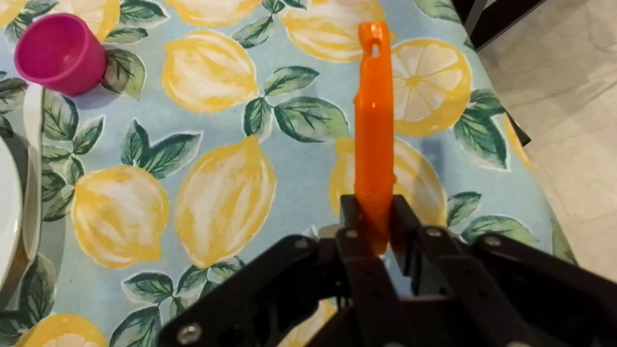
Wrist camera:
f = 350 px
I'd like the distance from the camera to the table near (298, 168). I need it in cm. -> about 25.0 cm
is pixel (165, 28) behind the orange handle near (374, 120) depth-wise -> yes
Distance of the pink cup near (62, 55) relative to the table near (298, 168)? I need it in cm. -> about 21.6 cm
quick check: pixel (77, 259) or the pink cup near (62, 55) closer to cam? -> pixel (77, 259)
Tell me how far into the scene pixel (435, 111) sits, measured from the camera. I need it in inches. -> about 9.8 in
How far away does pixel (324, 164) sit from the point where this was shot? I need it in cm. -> about 24.8 cm
